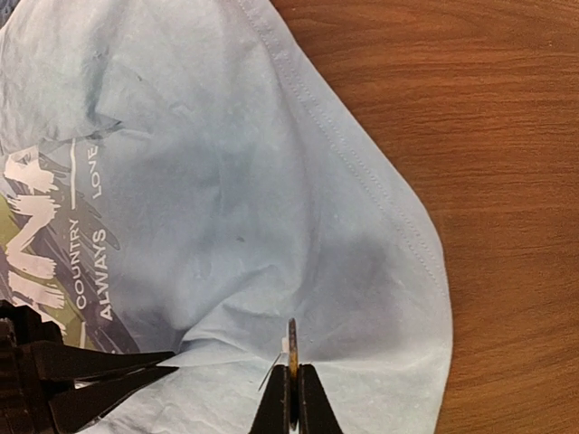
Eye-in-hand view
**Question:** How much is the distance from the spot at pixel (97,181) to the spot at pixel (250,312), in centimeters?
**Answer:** The segment joining the spot at pixel (97,181) and the spot at pixel (250,312) has a length of 13.7 cm.

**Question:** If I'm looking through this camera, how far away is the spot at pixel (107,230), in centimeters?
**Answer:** Seen from the camera, the spot at pixel (107,230) lies at a depth of 17.6 cm.

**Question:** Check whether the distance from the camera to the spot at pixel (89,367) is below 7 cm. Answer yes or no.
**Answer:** No

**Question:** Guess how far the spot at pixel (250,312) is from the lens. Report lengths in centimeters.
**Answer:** The range from the camera to the spot at pixel (250,312) is 15.1 cm.

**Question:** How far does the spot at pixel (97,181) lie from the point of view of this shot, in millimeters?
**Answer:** From where the picture was taken, the spot at pixel (97,181) is about 180 mm away.

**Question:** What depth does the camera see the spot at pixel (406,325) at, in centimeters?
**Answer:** From the lens, the spot at pixel (406,325) is about 14.2 cm away.

